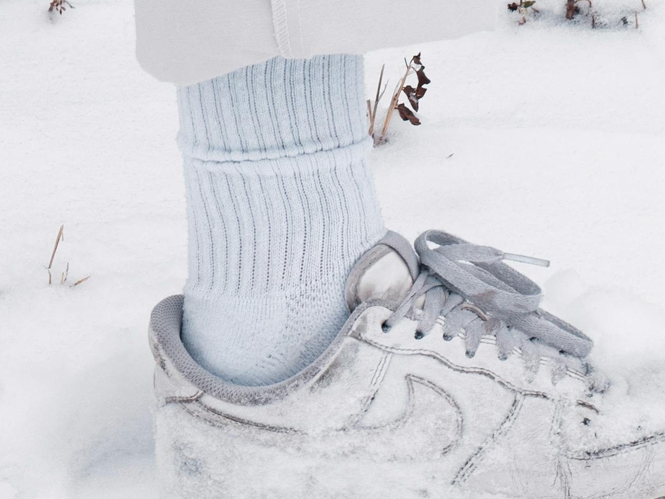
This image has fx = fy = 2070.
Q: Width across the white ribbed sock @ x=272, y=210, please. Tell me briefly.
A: The span of the white ribbed sock @ x=272, y=210 from edge to edge is 3.5 in.
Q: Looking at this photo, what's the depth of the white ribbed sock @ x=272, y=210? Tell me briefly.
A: The z-distance from the camera to the white ribbed sock @ x=272, y=210 is 36.5 in.
